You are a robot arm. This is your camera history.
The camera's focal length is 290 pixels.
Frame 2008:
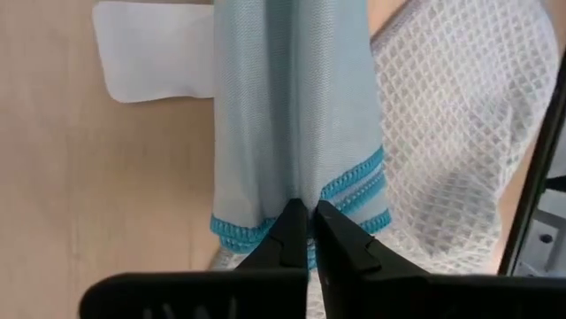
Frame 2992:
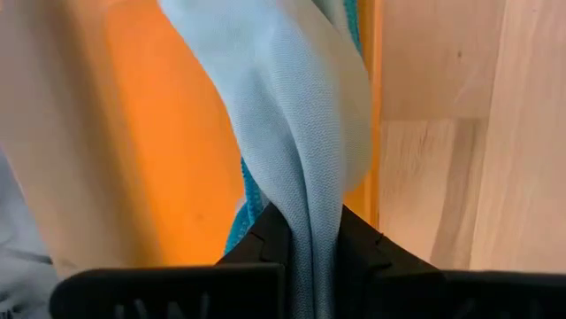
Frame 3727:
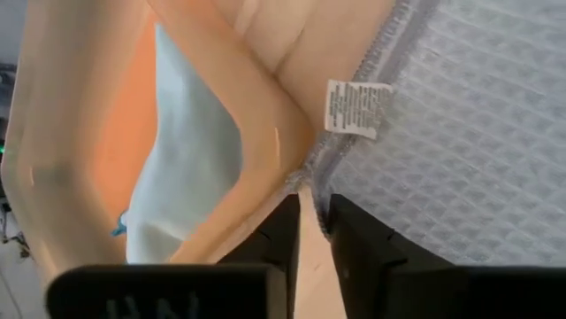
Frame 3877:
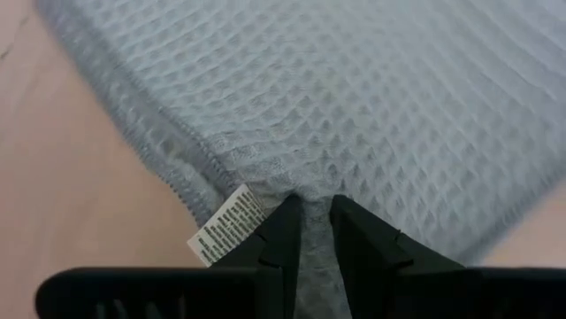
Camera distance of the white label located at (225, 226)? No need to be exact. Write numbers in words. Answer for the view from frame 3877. Five inches.
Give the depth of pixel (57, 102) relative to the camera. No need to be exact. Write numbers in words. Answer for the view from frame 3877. Five inches.
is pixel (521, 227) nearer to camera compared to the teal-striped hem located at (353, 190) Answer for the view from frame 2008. No.
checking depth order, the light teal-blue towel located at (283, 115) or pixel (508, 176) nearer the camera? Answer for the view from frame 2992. The light teal-blue towel located at (283, 115).
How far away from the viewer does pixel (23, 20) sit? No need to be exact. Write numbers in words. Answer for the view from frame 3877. Five inches.
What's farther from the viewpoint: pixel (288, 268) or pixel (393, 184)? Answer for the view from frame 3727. Pixel (393, 184).
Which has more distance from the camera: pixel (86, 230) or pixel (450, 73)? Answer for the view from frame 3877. Pixel (450, 73).
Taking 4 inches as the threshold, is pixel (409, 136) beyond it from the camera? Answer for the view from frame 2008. Yes.
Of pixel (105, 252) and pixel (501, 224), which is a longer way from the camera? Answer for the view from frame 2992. Pixel (105, 252).
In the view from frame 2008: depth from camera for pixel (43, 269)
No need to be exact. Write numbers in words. Four inches.
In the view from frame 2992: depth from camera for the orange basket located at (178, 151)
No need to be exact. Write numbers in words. Seven inches.
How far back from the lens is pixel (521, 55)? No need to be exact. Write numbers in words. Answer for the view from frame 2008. Eight inches.
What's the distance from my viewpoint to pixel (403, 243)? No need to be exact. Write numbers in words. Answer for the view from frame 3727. Three inches.
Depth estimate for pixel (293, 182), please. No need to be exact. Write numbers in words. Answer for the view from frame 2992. Three inches.
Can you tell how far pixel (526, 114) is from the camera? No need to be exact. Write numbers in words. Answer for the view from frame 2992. Five inches.
